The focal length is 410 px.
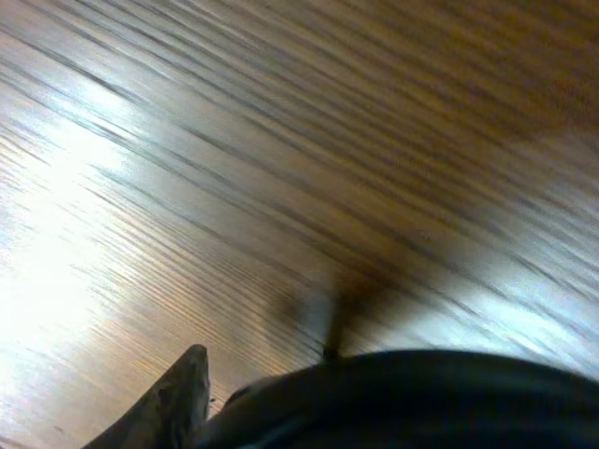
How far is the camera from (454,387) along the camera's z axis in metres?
0.083

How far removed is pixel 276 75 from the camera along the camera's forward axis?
6.6cm

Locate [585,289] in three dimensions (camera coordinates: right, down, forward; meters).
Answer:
(0.046, 0.011, 0.068)

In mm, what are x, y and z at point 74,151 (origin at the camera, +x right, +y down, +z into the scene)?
(-52, -17, 90)

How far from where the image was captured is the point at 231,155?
7.7 cm

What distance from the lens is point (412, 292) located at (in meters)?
0.079

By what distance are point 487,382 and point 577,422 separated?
1.5cm

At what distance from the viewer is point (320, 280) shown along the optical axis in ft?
0.281

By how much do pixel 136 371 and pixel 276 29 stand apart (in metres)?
0.120

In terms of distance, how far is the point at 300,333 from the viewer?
0.096m

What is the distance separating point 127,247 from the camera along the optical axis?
0.333 ft

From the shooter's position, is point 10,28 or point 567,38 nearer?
point 567,38

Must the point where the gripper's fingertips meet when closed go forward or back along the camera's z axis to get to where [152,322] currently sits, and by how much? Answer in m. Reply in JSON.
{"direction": "forward", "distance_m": 0.020}

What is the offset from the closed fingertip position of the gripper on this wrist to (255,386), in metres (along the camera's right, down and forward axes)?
(-0.005, 0.011, 0.017)

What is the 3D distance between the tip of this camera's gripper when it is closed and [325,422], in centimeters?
1.7

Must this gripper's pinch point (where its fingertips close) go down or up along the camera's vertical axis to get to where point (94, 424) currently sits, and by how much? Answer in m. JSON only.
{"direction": "down", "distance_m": 0.056}

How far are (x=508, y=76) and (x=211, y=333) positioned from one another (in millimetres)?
88

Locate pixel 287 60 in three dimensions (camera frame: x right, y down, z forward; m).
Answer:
(-0.002, -0.026, 0.064)

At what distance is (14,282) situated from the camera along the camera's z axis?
13.2cm

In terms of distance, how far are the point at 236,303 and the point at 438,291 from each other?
4.7cm

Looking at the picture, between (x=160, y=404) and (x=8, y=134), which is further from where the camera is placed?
(x=8, y=134)

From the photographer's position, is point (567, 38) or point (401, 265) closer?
point (567, 38)

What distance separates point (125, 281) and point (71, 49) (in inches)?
2.37

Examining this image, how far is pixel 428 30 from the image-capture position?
0.056 metres
